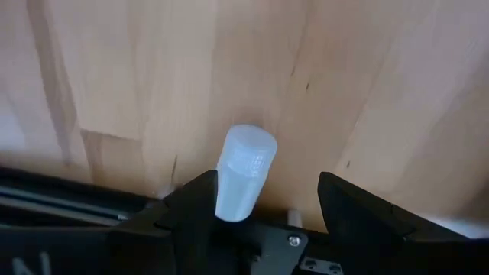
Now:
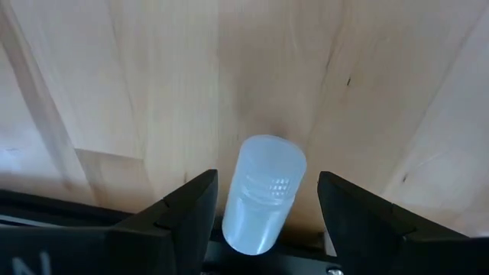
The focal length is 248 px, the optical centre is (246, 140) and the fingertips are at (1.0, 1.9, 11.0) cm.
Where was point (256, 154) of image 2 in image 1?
[240, 139]
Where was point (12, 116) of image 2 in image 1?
[30, 99]
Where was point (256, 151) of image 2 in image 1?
[240, 136]
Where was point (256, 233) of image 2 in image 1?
[237, 202]
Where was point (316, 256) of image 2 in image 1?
[281, 225]
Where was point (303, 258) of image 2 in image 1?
[271, 227]
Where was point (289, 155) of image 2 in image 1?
[264, 140]
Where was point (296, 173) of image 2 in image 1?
[267, 152]
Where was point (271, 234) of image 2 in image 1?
[250, 203]
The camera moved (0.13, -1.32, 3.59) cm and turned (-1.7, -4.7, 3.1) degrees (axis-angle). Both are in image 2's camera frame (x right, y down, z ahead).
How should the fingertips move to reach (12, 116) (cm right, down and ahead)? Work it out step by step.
Match in image 1: (30, 99)
Lens distortion: small
With the camera's turn undone = (30, 99) rotated by (1.7, 4.7, -3.1) degrees = (61, 105)
Disparity in x = 61 - 12 = 49 px
Pixels from centre = 61 - 246 = -185 px
Depth = (focal length × move right - pixels from centre × move ahead) / disparity = (248 × 0.13 - (-185) × 3.59) / 49 = (32.24 - (-664.15)) / 49 = 696.39 / 49 = 14.2 cm
Right of the camera ≈ -13.6 cm
Down from the camera ≈ -1.4 cm
From the fingertips = (right, down, depth) - fingertips = (-13.6, -1.4, 14.2) - (1.0, 1.9, 11.0) = (-14.6, -3.3, 3.2) cm
Between the fingers? no
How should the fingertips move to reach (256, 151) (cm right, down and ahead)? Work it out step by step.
Match in image 1: (240, 136)
Lens distortion: small
With the camera's turn undone = (240, 136) rotated by (1.7, 4.7, -3.1) degrees = (260, 128)
Disparity in y = 128 - 151 = -23 px
Pixels from centre = 128 - 140 = -12 px
Depth = (focal length × move down - pixels from centre × move ahead) / disparity = (248 × (-1.32) - (-12) × 3.59) / (-23) = (-327.36 - (-43.08)) / (-23) = -284.28 / (-23) = 12.4 cm
Right of the camera = (x - centre x) × depth / focal length = (256 - 246) × 12.4 / 248 = 0.5 cm
Down from the camera = (y - centre y) × depth / focal length = (151 - 140) × 12.4 / 248 = 0.6 cm
From the fingertips = (right, down, depth) - fingertips = (0.5, 0.6, 12.4) - (1.0, 1.9, 11.0) = (-0.5, -1.3, 1.4) cm
Between the fingers? no
